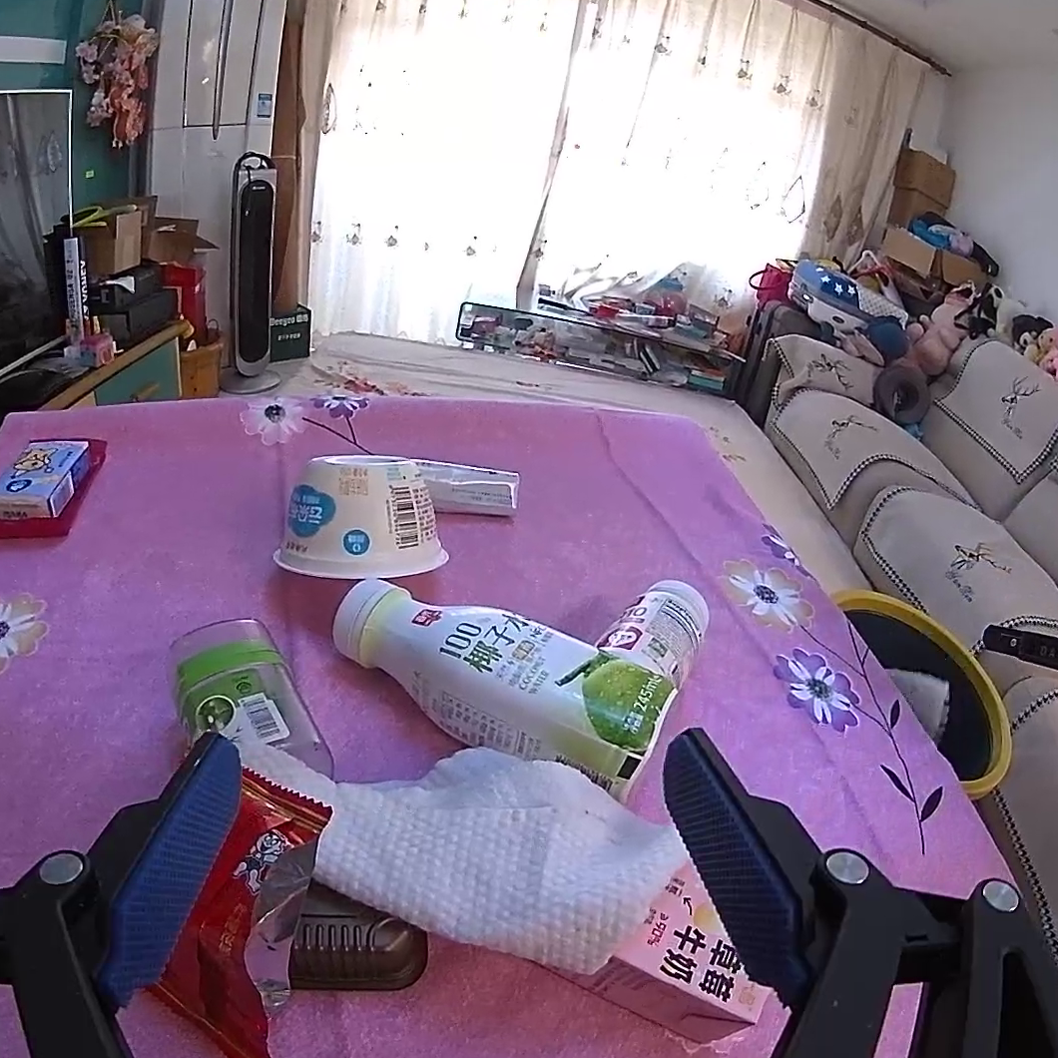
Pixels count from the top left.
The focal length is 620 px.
### Is the left half of the image free of the red snack packet at (226, 976)?
(a) yes
(b) no
b

### As the camera sees it, on which side, left or right, is the red snack packet at (226, 976) free to be touched without a sideways swipe also catching the toppled white bottle at (508, 684)?
(a) right
(b) left
b

### Moving the red snack packet at (226, 976) and the paper cup only sideways so that one eclipses the other as seen from the camera, which gets eclipsed, the red snack packet at (226, 976) or the paper cup?
(a) the red snack packet
(b) the paper cup
b

### If you index the photo as a matrix with rows counted from the top, does the red snack packet at (226, 976) sit in an earlier row than the paper cup?
(a) no
(b) yes
a

### Taking max over x of the image's centre point and the paper cup, which would be picked, the object or the centre?
(a) the object
(b) the centre
b

